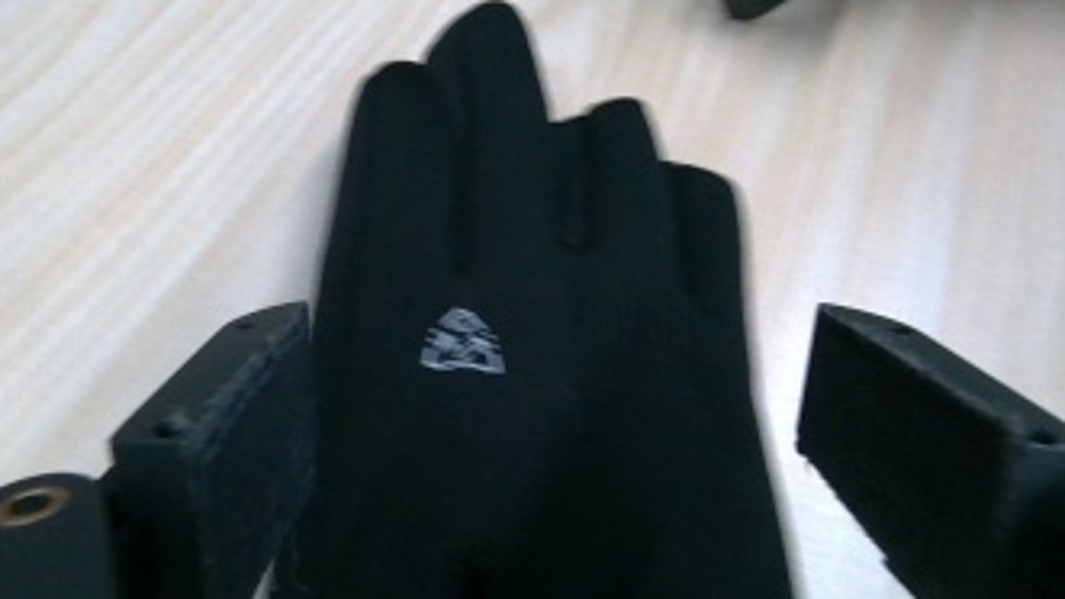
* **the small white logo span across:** 0.6 in
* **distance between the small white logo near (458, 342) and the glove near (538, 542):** 1.6 in
